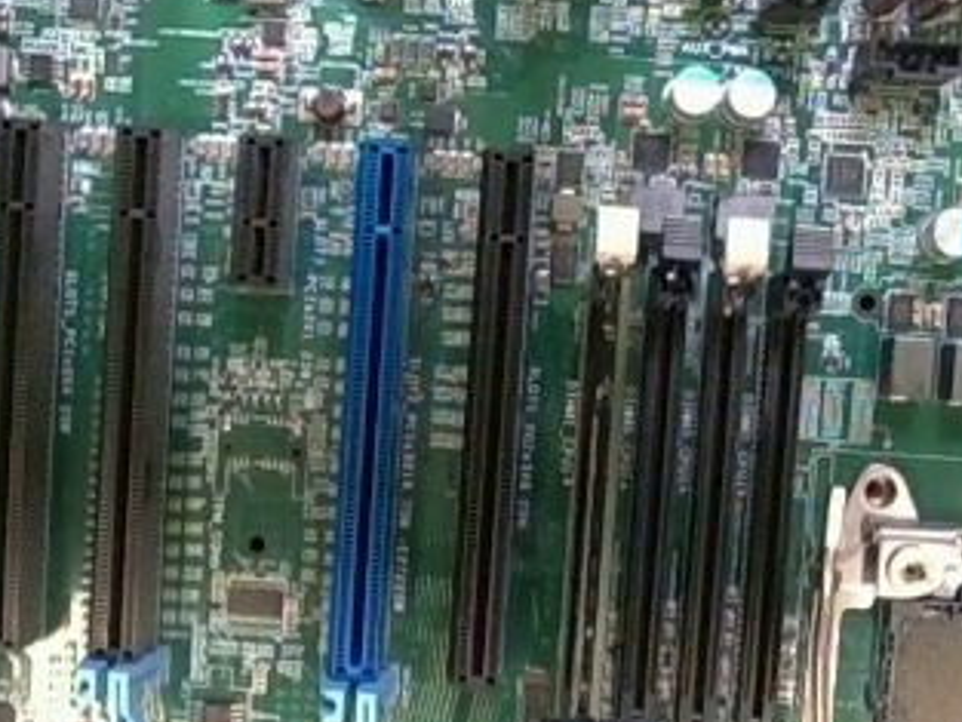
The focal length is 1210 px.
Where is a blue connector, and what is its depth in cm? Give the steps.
Position in the image: (370, 431)
Opposite edges: (355, 690), (388, 138)
Span in pixels = √((388 - 355)² + (690 - 138)²) = 553 px
Actual span ≈ 9.1 cm
Distance from the camera = focal length · actual span / span in pixels = 1210 · 9.1 / 553 = 19.9 cm
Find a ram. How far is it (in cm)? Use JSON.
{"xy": [597, 493], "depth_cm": 20.8}
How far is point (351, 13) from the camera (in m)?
0.206
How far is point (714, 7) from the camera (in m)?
0.205
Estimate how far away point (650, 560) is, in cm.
20.7
